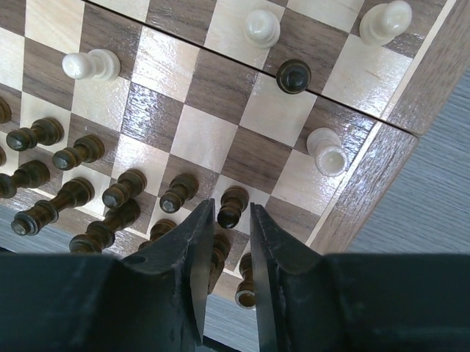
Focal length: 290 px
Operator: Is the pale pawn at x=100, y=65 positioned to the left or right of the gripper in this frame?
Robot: Left, I think.
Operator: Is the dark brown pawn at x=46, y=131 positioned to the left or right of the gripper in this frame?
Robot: Left, I think.
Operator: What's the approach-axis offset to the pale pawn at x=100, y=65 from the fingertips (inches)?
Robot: Approximately 1.7 in.
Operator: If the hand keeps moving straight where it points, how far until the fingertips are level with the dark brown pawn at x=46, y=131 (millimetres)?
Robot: 37 mm along the approach axis.
